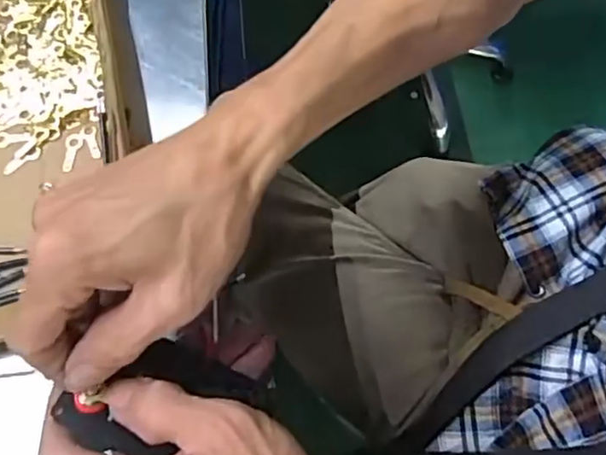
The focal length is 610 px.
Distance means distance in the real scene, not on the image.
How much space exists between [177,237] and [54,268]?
0.046 metres

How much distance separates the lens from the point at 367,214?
1.877 ft

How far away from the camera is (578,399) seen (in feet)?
1.395

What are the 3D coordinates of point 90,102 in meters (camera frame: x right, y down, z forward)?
(-0.137, -0.082, 0.385)

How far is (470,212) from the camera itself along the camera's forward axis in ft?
1.720

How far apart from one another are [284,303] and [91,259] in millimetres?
282

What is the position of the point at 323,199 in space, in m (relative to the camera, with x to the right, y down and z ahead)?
(0.018, -0.029, 0.537)

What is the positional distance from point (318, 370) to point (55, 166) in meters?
0.263

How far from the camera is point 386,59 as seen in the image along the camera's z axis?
31.4 centimetres

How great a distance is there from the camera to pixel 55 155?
0.376 meters

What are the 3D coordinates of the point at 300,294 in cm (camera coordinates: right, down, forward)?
(-0.2, 5.0, 51.1)

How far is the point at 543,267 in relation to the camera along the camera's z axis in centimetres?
46.8

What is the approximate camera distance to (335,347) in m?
0.516

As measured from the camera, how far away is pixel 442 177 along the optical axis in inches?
22.30

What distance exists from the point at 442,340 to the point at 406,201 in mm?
131

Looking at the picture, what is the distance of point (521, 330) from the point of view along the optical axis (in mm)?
429
